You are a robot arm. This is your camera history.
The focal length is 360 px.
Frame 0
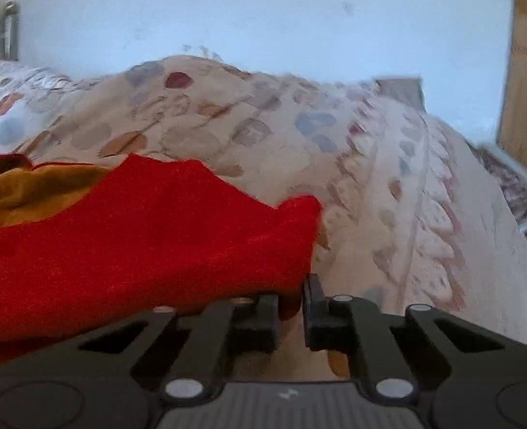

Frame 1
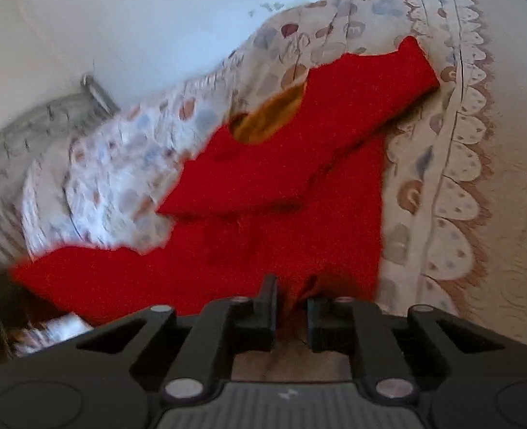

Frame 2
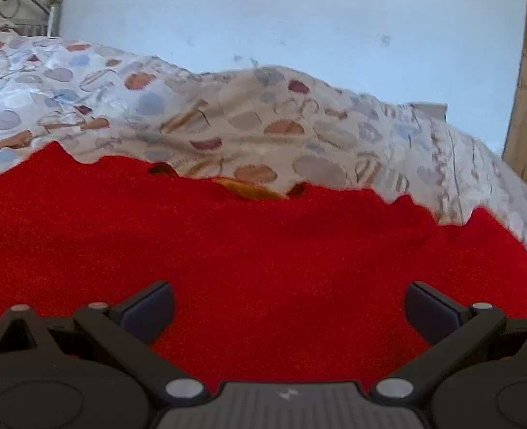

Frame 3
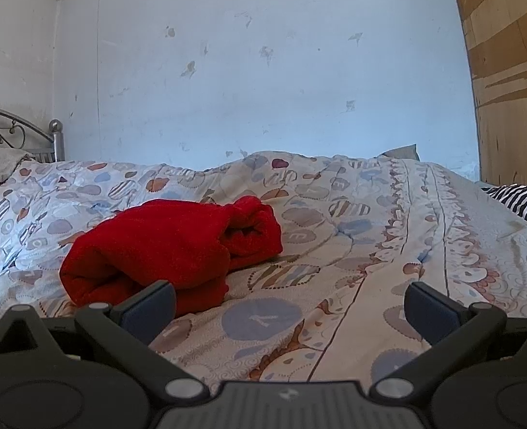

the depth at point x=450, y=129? 149.0 centimeters.
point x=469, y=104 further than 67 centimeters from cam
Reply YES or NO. YES.
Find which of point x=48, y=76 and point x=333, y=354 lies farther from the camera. Point x=48, y=76.
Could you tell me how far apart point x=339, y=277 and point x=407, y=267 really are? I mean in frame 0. 5.0 centimeters.
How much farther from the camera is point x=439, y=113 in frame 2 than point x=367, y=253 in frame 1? 84.8 centimeters.
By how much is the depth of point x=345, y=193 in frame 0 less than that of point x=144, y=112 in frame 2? 23.4 centimeters.
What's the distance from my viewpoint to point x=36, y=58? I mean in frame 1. 170.8 centimeters.
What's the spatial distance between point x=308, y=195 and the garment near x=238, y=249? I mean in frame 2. 11.7 centimeters.
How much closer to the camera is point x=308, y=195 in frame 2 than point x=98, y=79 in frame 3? 152.6 centimeters.
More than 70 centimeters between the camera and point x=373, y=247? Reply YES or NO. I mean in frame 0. NO.
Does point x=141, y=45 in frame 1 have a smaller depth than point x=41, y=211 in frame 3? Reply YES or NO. NO.
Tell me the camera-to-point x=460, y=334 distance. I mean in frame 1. 7.4 centimeters.
